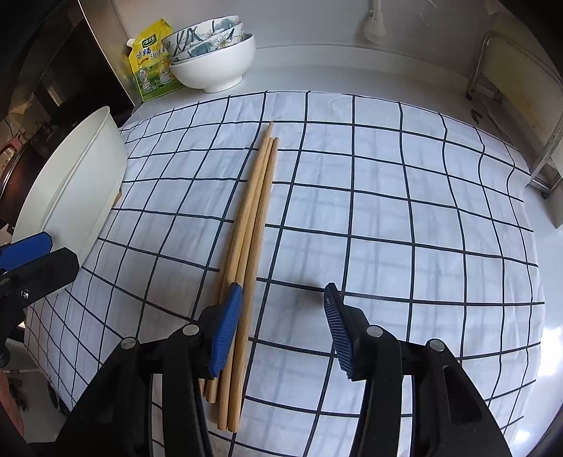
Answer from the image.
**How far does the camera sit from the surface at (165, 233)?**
From the look of it, the surface at (165, 233) is 162 mm from the camera.

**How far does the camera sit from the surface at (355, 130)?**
From the look of it, the surface at (355, 130) is 177 mm from the camera.

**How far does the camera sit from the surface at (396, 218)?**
From the look of it, the surface at (396, 218) is 140 mm from the camera.

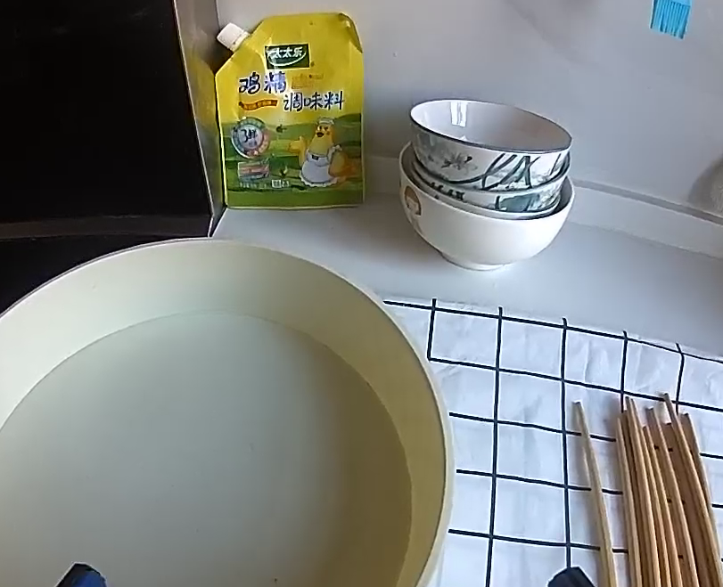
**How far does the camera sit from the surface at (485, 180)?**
From the look of it, the surface at (485, 180) is 348 mm from the camera.

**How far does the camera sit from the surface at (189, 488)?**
From the look of it, the surface at (189, 488) is 264 mm from the camera.

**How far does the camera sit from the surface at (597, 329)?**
From the look of it, the surface at (597, 329) is 362 mm from the camera.

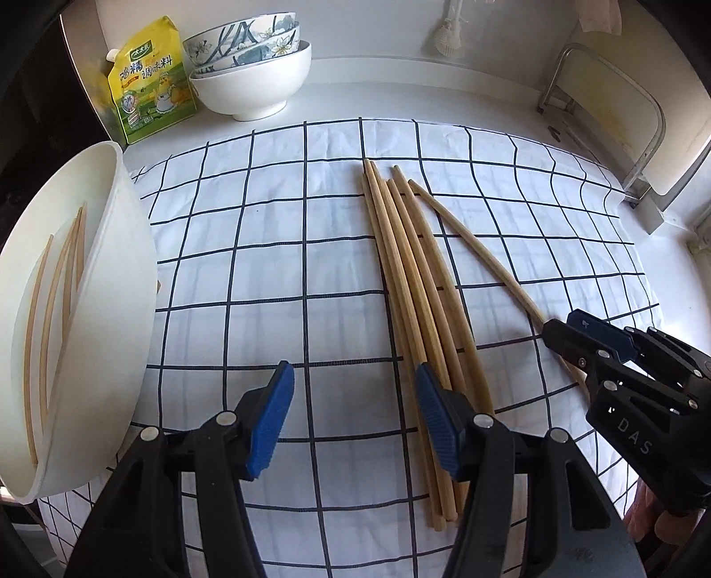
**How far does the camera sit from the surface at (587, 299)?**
From the look of it, the surface at (587, 299) is 156 mm from the camera.

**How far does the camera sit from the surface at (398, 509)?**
From the look of it, the surface at (398, 509) is 106 mm from the camera.

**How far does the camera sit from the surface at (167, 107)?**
From the look of it, the surface at (167, 107) is 231 mm from the camera.

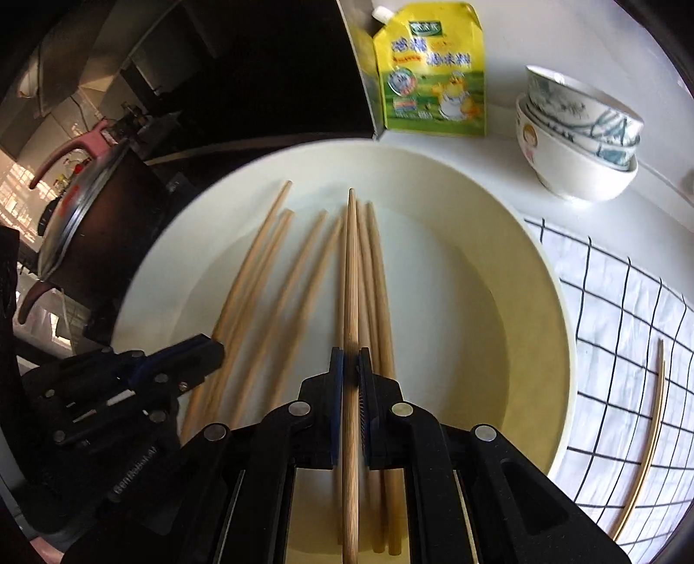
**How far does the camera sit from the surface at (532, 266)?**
From the look of it, the surface at (532, 266) is 102 mm from the camera.

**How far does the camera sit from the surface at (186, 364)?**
From the look of it, the surface at (186, 364) is 114 mm from the camera.

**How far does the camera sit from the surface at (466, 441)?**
From the look of it, the surface at (466, 441) is 64 mm from the camera.

